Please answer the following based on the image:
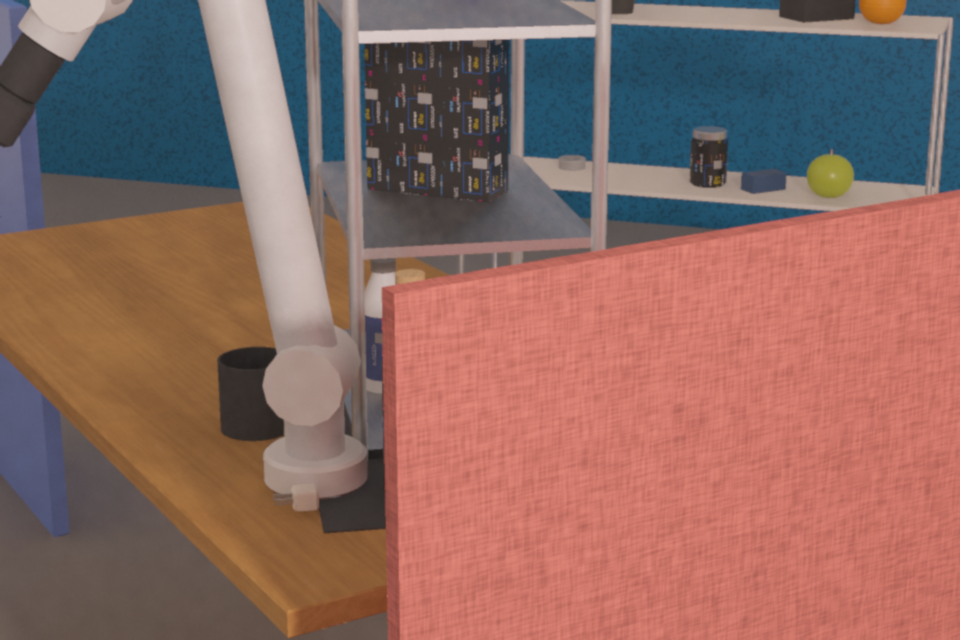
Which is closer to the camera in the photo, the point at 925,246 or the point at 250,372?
the point at 925,246

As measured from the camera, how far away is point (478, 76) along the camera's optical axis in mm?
1921

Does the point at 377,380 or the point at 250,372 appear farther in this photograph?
the point at 377,380

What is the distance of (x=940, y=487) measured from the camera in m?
1.57

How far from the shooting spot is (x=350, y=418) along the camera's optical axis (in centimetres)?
193.1

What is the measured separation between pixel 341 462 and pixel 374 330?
0.895 ft

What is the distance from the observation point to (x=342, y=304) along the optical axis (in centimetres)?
238.4

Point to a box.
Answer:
(438, 118)

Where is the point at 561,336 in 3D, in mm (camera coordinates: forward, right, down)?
(1300, 62, 13)

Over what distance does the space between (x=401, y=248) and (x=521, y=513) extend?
1.706 feet

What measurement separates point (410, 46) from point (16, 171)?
4.257ft

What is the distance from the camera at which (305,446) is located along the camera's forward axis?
174.8 cm

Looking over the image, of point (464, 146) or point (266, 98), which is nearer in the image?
point (266, 98)

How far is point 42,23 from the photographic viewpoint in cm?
170.2

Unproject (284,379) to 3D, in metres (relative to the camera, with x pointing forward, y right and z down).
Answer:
(1.714, -0.196, 0.060)

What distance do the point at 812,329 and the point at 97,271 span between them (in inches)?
54.90

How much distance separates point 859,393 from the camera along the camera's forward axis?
4.870 feet

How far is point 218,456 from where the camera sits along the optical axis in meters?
1.86
